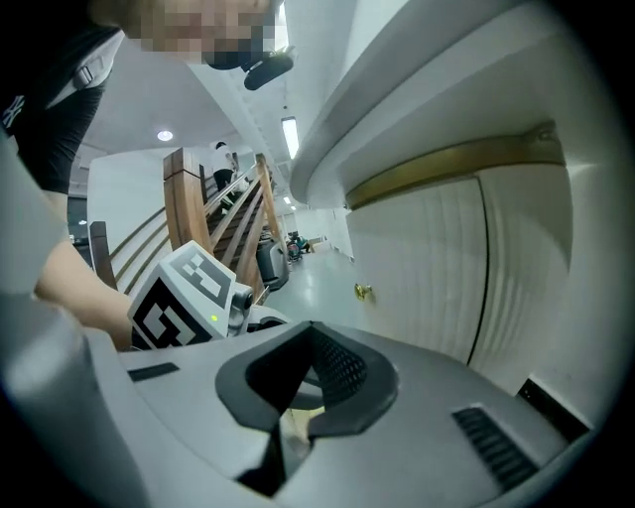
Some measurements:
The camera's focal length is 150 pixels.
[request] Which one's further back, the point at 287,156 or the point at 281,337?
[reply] the point at 287,156
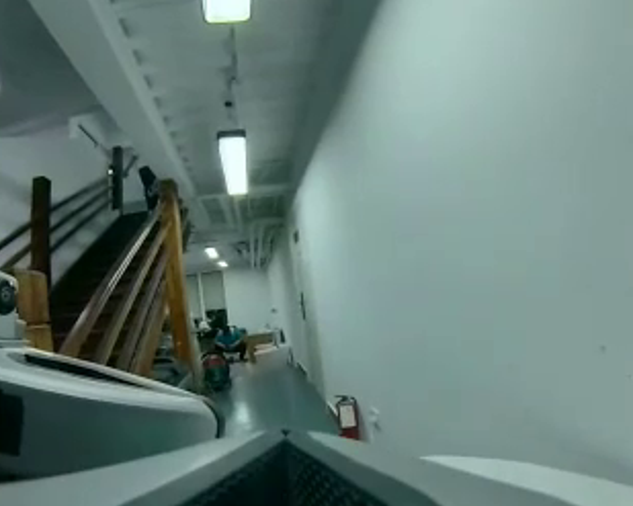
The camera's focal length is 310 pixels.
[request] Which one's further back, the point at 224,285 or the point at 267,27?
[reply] the point at 224,285
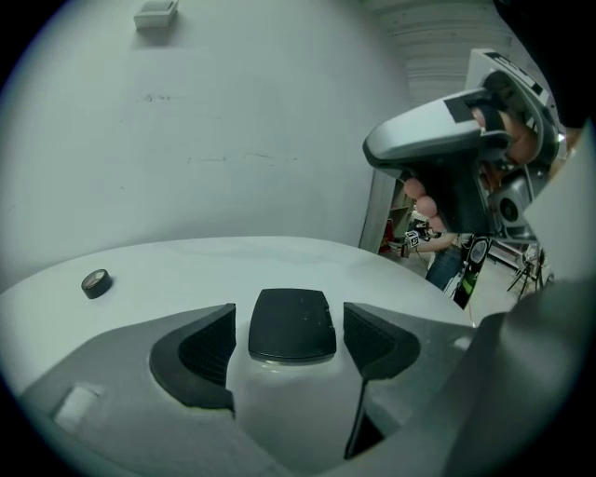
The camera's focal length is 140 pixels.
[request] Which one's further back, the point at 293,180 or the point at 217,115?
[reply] the point at 293,180
